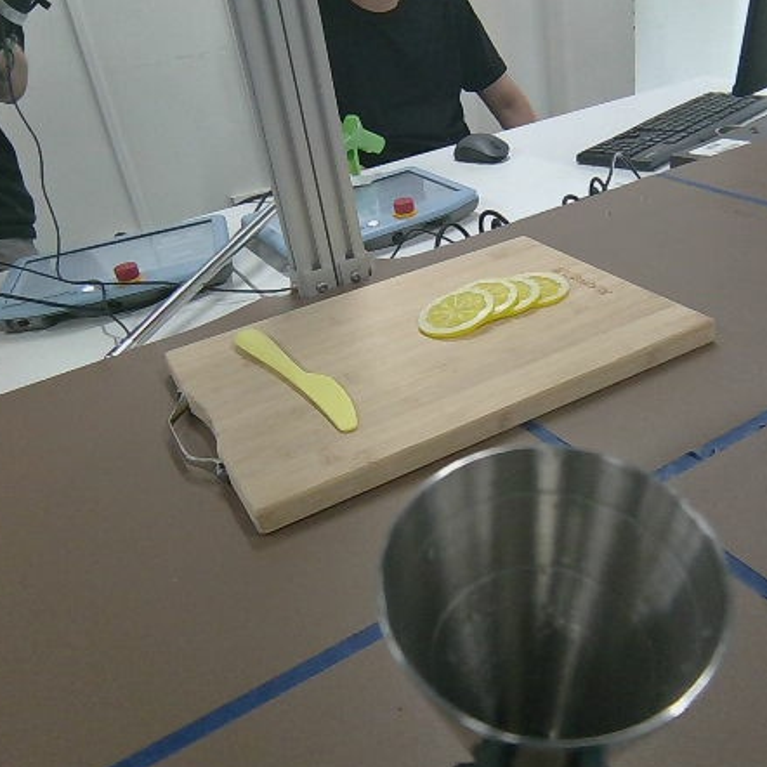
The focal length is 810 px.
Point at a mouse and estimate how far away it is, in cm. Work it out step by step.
Location: (483, 148)
Edge pixels: (455, 148), (509, 148)
Apparent span = 509 - 455 = 54 px
Actual span ≈ 9.5 cm
Depth = focal length × actual span / apparent span = 810 × 9.5 / 54 = 142.5 cm
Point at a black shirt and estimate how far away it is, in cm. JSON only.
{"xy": [406, 61], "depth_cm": 179.8}
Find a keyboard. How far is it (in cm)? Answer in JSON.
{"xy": [675, 131], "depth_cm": 135.2}
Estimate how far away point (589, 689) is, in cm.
16.4
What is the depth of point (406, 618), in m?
0.13
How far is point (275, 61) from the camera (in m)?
0.61
